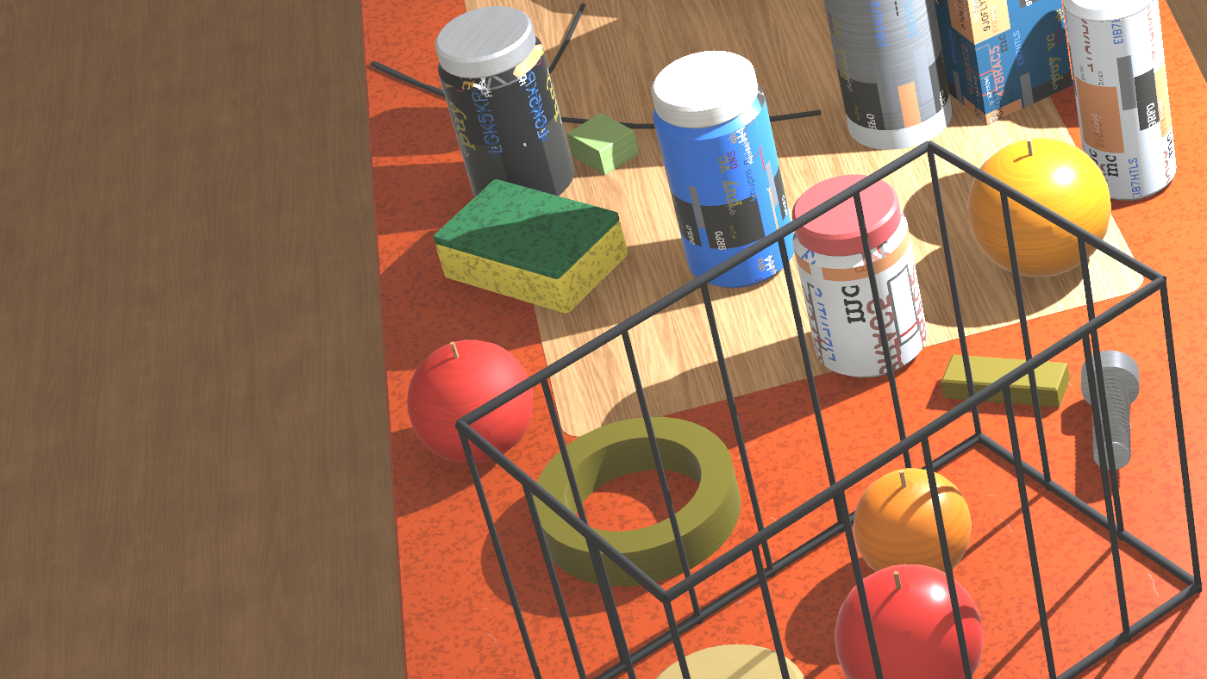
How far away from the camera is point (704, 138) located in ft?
5.549

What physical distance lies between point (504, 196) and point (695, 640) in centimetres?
39.7

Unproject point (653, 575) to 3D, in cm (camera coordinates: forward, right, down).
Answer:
(157.4, 2.7, 12.5)

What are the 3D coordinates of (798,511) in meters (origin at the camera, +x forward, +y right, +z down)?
(1.294, 0.085, 0.075)

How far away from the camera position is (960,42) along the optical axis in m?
1.823

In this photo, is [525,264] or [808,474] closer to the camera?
[808,474]

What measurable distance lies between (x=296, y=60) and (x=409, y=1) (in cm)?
160.9

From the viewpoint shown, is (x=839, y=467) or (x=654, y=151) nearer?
(x=839, y=467)

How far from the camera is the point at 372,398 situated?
3.122m

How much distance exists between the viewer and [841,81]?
183.6cm

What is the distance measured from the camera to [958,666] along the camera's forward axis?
143.0 centimetres

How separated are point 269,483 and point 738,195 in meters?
1.414

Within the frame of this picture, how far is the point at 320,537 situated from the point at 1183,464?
1.633m

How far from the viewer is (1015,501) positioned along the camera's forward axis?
61.76 inches

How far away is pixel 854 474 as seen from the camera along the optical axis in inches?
51.39

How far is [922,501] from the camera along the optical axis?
1.503m
